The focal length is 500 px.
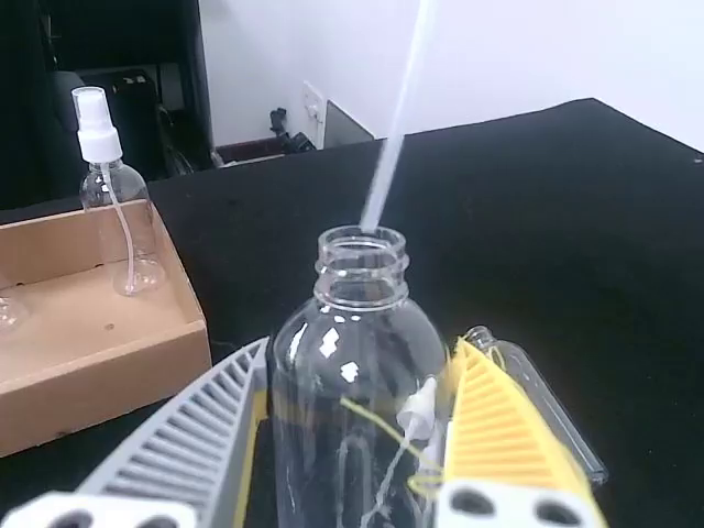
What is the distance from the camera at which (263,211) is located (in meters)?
0.507

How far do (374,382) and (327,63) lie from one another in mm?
1533

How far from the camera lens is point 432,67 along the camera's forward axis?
1167 mm

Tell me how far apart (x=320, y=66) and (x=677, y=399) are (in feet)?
4.678

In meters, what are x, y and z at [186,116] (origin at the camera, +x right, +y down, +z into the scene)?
(-0.559, -0.517, 1.840)

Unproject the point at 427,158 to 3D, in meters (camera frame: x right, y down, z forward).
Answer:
(0.107, -0.118, 0.604)

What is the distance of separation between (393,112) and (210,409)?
126.4 centimetres

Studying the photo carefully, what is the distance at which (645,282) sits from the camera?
43.8 centimetres

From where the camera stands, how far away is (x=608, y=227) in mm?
503

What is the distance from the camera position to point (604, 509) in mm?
282

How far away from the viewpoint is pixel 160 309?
0.388 m

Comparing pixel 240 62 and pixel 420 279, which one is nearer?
pixel 420 279

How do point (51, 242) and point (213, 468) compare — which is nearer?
point (213, 468)

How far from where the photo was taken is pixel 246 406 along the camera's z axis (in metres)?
0.104

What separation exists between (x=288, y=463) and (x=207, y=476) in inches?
1.68

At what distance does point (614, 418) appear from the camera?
329mm

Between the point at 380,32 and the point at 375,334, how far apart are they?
126.8 centimetres

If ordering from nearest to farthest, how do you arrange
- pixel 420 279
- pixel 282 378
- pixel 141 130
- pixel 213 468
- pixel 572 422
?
pixel 213 468, pixel 282 378, pixel 572 422, pixel 420 279, pixel 141 130

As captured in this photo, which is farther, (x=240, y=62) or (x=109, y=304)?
(x=240, y=62)

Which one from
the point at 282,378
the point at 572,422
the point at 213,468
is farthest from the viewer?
the point at 572,422

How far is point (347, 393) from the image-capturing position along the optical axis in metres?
0.110

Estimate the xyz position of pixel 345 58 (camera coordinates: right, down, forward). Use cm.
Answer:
(2.0, -55.7, 141.1)

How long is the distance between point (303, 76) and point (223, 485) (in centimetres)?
172.9
